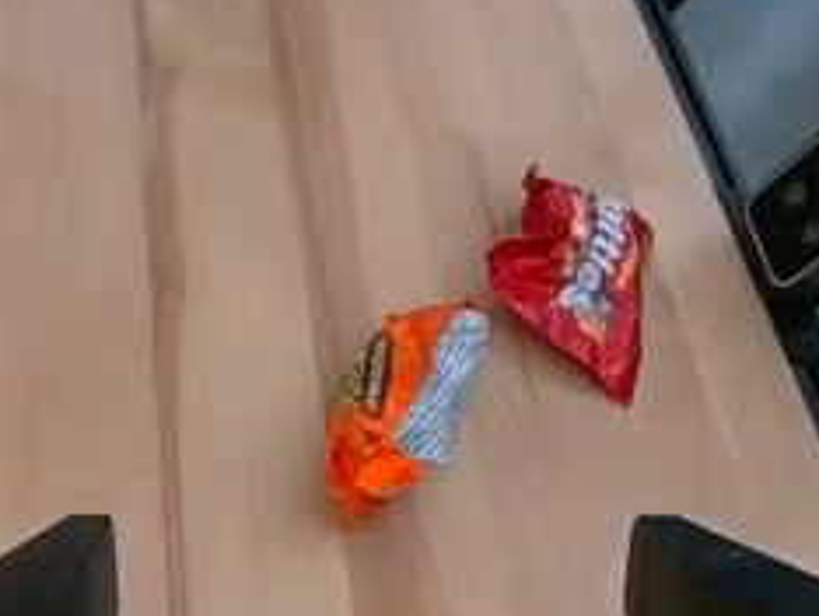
The red candy packet is approximately 5.3cm in width.
The estimated depth of the red candy packet from the camera is 36.1cm.
